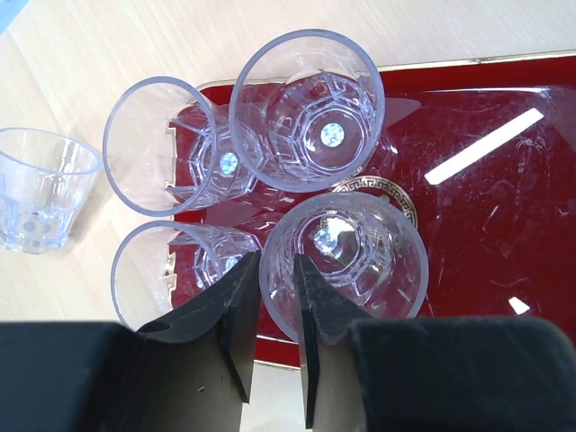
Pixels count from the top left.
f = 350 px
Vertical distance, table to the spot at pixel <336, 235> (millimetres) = 31
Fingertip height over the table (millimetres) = 68
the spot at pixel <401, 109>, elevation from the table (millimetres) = 0
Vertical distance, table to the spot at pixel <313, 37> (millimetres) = 73
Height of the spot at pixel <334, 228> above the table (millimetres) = 32
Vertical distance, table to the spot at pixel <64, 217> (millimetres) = 22
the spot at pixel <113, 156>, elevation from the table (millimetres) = 70
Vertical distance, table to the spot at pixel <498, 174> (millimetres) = 0
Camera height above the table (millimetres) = 207
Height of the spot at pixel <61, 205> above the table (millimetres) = 26
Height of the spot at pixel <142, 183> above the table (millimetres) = 56
